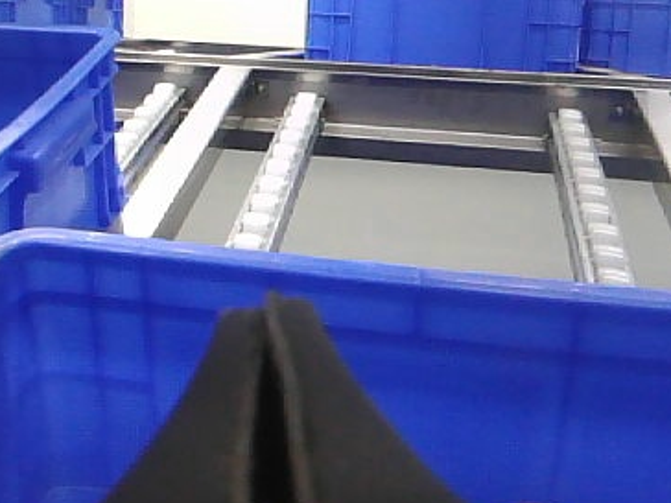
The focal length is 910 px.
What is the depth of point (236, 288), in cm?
44.0
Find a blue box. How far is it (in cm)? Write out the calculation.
Position in the image: (469, 17)
Endpoints: (309, 14), (582, 22)
Apparent size = √((582 − 309)² + (22 − 14)²) = 273 px
True size ≈ 42.0 cm
Depth = focal length × true size ÷ apparent size = 910 × 42.0 ÷ 273 = 140.0 cm
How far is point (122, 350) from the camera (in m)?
0.471
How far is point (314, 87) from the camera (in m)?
1.108
